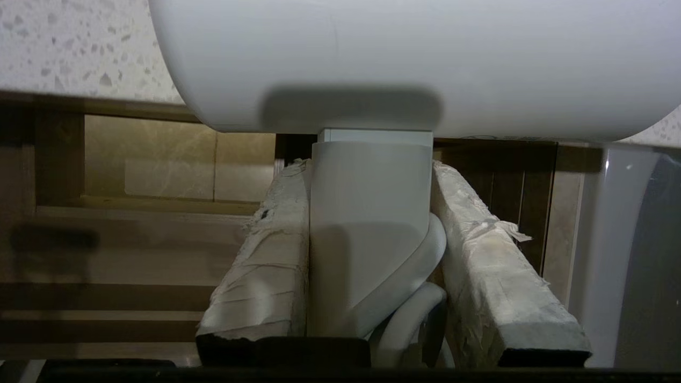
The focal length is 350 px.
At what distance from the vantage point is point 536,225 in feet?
1.698

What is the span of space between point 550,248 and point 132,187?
3.161ft

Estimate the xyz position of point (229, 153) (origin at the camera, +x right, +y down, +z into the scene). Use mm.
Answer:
(-305, -103, 963)

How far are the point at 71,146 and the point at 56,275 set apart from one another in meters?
0.261

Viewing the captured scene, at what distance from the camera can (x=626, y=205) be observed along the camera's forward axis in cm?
49.5

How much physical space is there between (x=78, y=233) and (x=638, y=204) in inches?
38.33

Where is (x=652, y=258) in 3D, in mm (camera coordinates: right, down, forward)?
(462, 99, 510)

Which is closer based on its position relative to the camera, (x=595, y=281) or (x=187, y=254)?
(x=595, y=281)

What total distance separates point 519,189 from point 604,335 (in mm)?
247

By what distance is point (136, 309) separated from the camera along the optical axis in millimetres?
631

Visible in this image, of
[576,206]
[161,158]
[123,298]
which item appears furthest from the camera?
[161,158]

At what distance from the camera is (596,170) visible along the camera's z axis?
0.489 metres

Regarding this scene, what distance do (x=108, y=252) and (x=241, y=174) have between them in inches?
14.65

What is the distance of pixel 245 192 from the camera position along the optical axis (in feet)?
3.214

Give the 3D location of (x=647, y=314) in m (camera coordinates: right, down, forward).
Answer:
(0.464, 0.185, 0.519)

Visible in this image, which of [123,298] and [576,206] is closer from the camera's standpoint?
[576,206]

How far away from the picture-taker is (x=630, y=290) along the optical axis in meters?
0.512

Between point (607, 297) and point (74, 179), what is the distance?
927mm

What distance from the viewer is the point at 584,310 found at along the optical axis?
0.497 meters

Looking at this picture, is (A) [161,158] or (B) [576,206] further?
(A) [161,158]

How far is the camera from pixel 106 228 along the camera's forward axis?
2.302 feet

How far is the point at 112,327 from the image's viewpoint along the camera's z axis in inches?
22.54

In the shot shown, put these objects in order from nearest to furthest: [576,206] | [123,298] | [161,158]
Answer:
[576,206]
[123,298]
[161,158]
